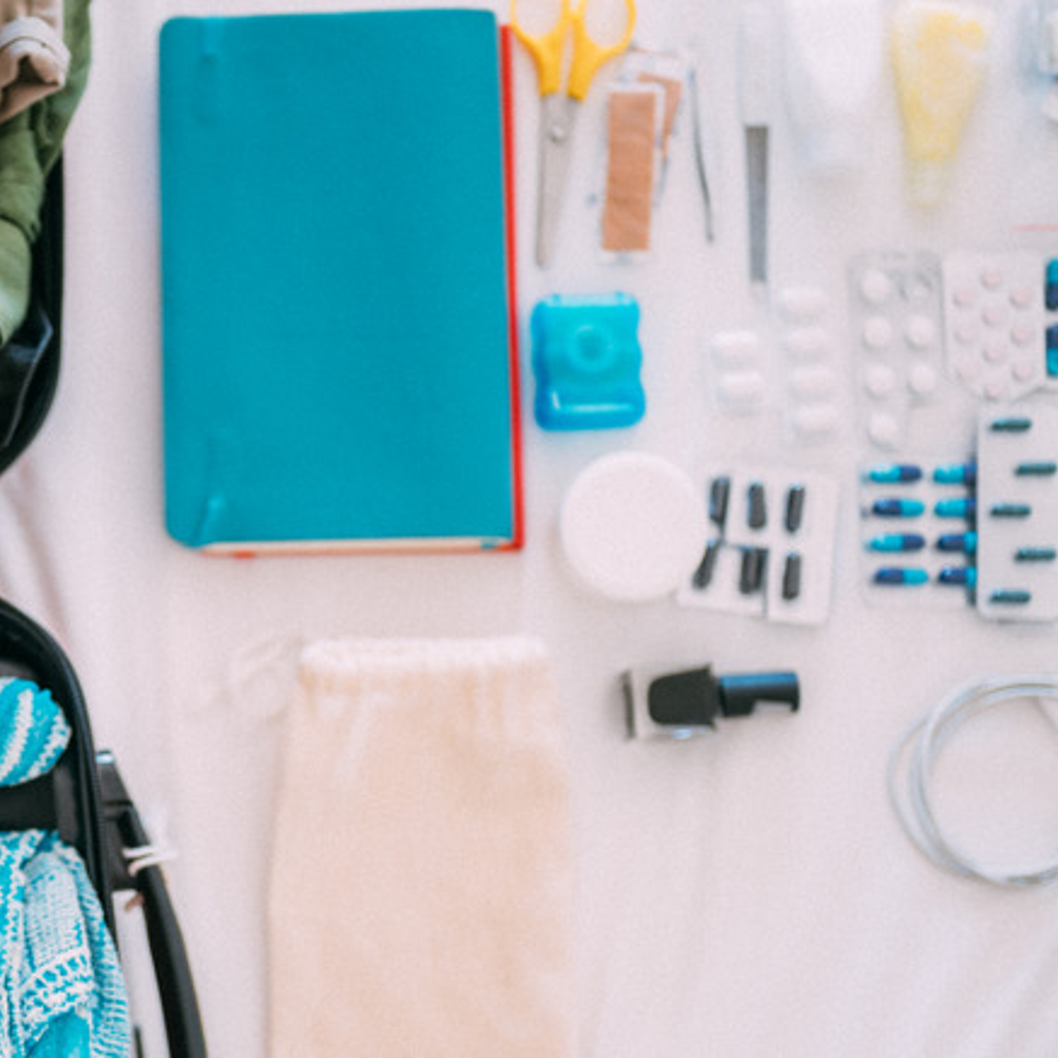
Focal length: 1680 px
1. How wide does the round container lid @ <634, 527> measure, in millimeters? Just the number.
57
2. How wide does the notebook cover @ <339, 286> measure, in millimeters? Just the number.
132
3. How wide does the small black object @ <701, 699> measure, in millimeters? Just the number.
24
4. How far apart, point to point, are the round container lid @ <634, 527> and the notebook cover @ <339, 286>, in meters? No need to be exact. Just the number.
0.15
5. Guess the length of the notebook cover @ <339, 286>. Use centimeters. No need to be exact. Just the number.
20
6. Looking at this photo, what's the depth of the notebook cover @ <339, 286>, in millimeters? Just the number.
645
